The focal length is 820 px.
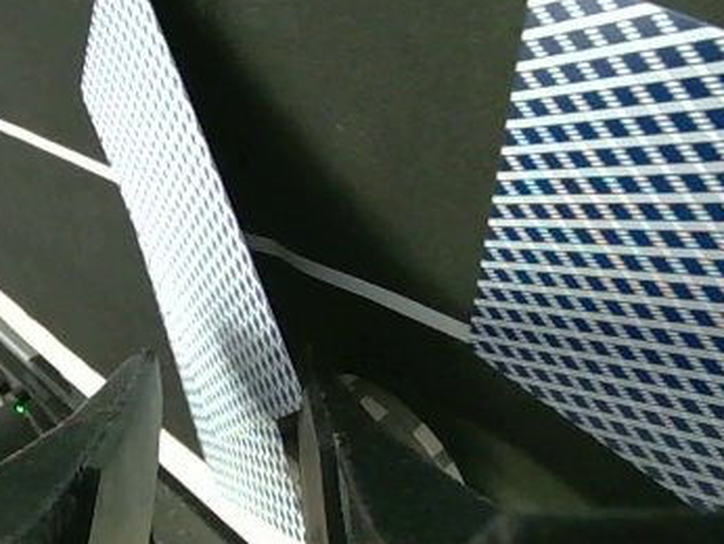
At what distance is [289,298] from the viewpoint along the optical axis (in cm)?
16.4

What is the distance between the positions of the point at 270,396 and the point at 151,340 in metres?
0.107

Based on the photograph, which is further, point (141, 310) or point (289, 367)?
point (141, 310)

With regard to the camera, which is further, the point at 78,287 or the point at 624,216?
the point at 78,287

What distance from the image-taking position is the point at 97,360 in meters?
0.321

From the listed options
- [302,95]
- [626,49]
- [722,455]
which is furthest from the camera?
[302,95]

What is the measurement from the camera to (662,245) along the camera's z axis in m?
0.092

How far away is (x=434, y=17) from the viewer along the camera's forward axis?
9.8 centimetres

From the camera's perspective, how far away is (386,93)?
0.111 meters

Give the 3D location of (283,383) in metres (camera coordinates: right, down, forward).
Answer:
(-0.014, 0.020, 0.148)

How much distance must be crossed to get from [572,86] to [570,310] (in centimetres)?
3.1

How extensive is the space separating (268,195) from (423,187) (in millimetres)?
41

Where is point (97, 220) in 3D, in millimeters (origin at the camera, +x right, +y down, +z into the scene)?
(-76, -15, 228)

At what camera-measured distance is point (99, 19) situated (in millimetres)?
155

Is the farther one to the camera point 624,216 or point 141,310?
point 141,310

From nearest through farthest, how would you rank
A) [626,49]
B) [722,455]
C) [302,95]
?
[626,49], [722,455], [302,95]

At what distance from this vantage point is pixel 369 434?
4.16 inches

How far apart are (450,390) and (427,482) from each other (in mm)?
51

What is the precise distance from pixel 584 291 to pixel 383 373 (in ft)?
0.187

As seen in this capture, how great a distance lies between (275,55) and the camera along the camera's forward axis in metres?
0.124

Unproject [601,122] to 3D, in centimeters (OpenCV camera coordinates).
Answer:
(2.5, -1.6, 8.9)

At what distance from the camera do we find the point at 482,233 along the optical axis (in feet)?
0.371

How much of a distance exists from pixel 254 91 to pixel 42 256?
0.645 ft
